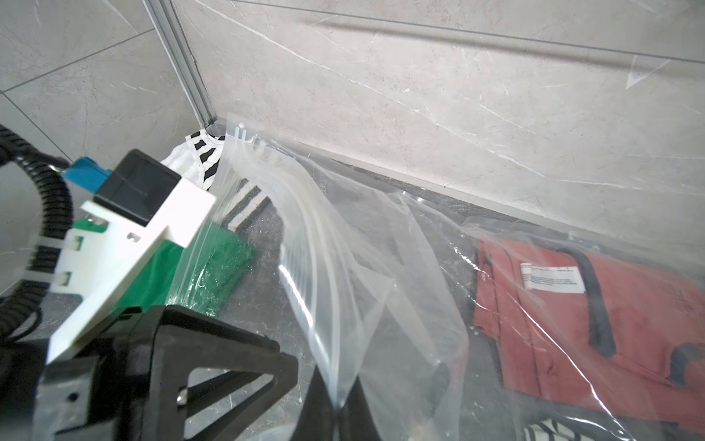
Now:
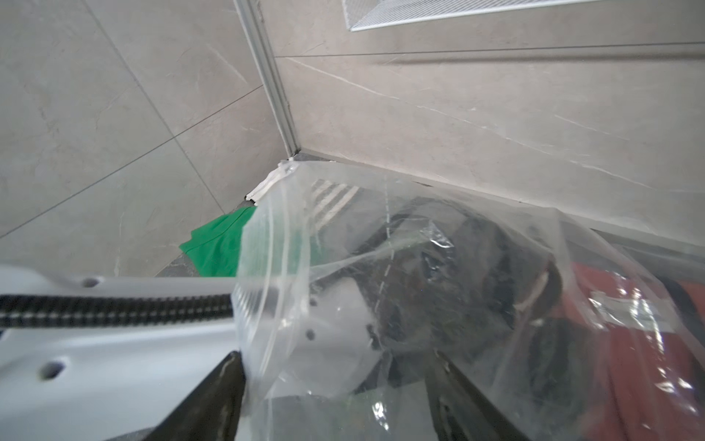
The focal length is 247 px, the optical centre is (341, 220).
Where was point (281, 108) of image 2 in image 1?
[184, 64]
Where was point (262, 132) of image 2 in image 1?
[159, 93]
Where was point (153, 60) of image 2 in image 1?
out of view
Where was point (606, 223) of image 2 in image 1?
[511, 206]
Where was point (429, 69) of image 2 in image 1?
[362, 38]
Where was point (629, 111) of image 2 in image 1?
[539, 107]
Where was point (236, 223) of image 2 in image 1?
hidden
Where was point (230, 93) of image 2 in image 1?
[100, 34]
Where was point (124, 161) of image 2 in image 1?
out of view
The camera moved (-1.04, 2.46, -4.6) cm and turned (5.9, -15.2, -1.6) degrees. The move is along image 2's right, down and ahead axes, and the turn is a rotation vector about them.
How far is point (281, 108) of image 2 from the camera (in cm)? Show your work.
Same point in image 1: (184, 64)
Lens distortion: small, but non-square pixels can throw off triangulation
Depth ~ 69.5 cm
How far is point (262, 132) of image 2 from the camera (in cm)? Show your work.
Same point in image 1: (159, 93)
Lens distortion: small, but non-square pixels can throw off triangulation
Depth ~ 69.0 cm
